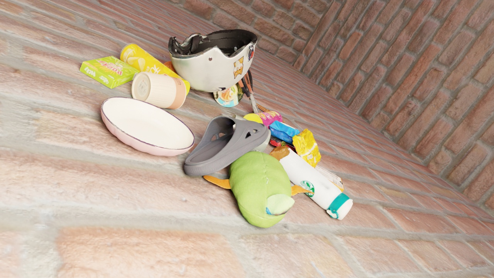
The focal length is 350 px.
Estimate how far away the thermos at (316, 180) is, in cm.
90.7
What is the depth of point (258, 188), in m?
0.670
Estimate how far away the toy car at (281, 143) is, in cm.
109.5
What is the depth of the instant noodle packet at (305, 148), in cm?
103.6
